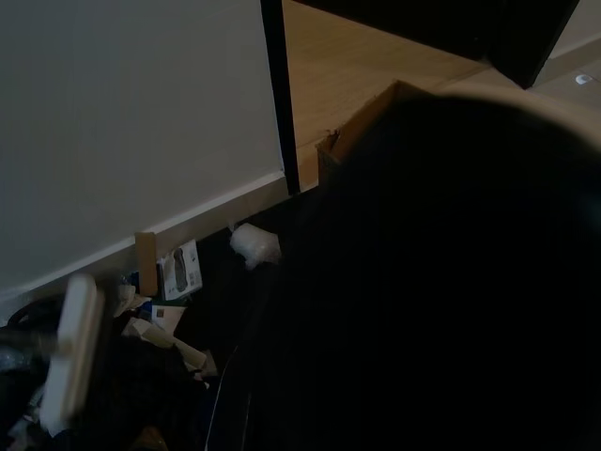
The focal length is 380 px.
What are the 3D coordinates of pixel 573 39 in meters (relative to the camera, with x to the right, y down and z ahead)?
(0.864, -0.557, 1.158)

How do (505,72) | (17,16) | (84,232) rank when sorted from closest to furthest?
(17,16) < (84,232) < (505,72)

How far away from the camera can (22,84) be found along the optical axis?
466 mm

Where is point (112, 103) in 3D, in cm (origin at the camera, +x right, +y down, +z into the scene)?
(-26.3, -16.6, 54.1)

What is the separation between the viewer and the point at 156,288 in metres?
0.781

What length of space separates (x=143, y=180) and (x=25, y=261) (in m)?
0.255

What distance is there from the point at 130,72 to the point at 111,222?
11.95 inches

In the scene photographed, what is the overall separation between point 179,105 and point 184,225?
0.284m

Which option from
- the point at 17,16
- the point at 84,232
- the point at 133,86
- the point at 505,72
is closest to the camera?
the point at 17,16

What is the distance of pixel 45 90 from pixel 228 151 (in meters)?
0.312

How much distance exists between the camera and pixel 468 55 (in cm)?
134.4

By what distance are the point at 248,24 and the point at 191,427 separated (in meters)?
0.640

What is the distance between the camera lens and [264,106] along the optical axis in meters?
0.686

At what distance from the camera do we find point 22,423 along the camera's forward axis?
0.632 meters

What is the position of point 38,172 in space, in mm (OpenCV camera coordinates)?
(-384, -70, 562)

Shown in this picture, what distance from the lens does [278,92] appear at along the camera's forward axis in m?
0.676

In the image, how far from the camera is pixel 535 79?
1.224 metres

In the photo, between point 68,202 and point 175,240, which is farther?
point 175,240

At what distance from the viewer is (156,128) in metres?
0.609

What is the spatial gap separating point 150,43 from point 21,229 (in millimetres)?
379

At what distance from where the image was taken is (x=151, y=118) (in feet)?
1.943

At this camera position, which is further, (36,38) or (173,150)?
(173,150)
